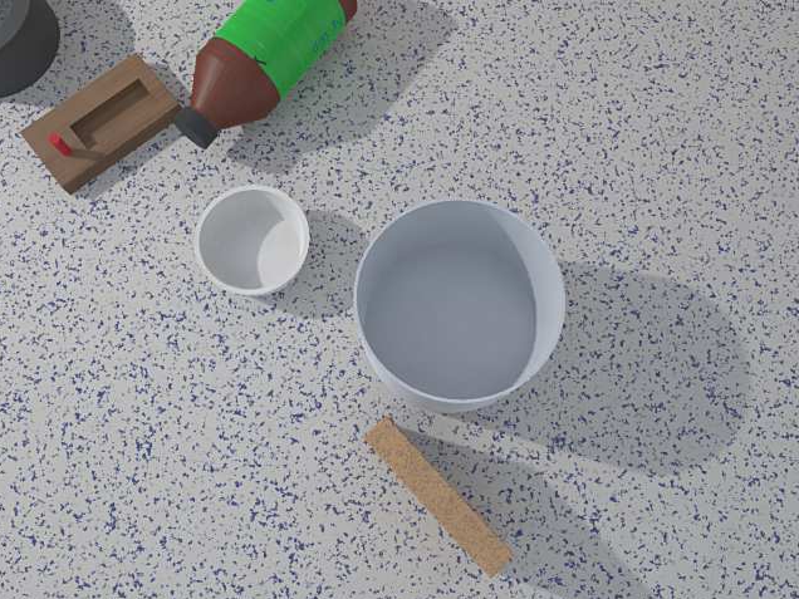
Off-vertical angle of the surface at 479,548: 90 degrees
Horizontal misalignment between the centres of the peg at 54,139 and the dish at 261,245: 6 inches
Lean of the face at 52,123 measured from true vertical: 90 degrees
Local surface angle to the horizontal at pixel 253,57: 24 degrees
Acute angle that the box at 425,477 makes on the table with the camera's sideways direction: 47 degrees
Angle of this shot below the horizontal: 76 degrees
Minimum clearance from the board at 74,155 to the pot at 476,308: 8 inches
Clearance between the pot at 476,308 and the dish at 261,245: 2 inches
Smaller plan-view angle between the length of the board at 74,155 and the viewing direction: 49 degrees
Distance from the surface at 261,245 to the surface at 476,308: 6 inches
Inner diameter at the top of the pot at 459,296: 5 inches
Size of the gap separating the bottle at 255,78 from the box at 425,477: 9 inches
